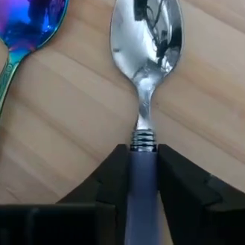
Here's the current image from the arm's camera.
The arm's lateral step to align the jaws with the iridescent purple-blue spoon at <26, 11> is five centimetres to the left.
The gripper's vertical error to the iridescent purple-blue spoon at <26, 11>, expressed in its own frame, is six centimetres up.
The forward distance from the fingertips along the gripper's pointing direction to the iridescent purple-blue spoon at <26, 11> is two centimetres.
The distance from the fingertips to the silver spoon at <147, 29> is five centimetres.
